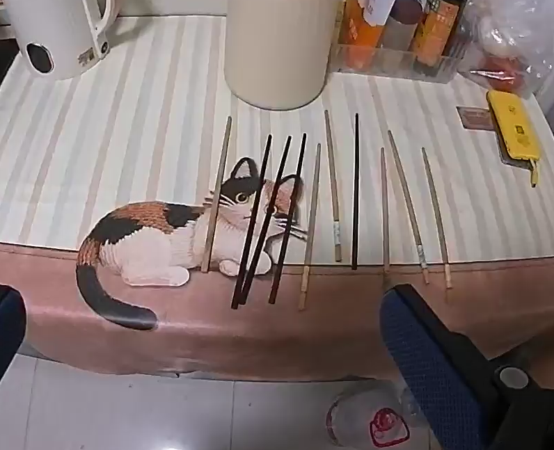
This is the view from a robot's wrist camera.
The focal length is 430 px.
What depth does the camera see the cream cylindrical utensil holder near (282, 31) at (m)? Round it. Answer in a sentence.
Answer: The depth is 0.48 m.
Between pixel (174, 318) and the striped cat-print cloth near (74, 148), how far is it (m)? Round it. Tell me briefly.
Answer: Estimated: 0.28 m.
Is the striped cat-print cloth near (74, 148) more in the foreground than pixel (131, 413)? (yes/no)
Answer: yes
What's the z-distance of pixel (233, 373) from the camera (m)? Round it. Tell me briefly.
Answer: Somewhere near 0.58 m.
Determine the distance from pixel (429, 15) to the cream cylindrical utensil holder near (282, 31). (Unit: m) Round it. Tell me briefly.
Answer: 0.28 m or so.
Out of pixel (337, 330) and pixel (429, 15), which one is the farther away? Answer in a sentence.
Answer: My answer is pixel (429, 15).
What distance separates pixel (337, 330) from pixel (447, 274) (m)? Round it. Tell me briefly.
Answer: Roughly 0.16 m.
What is the range offset of pixel (301, 411) behind pixel (174, 318) (m)? Round it. Tell me briefly.
Answer: 0.68 m behind.
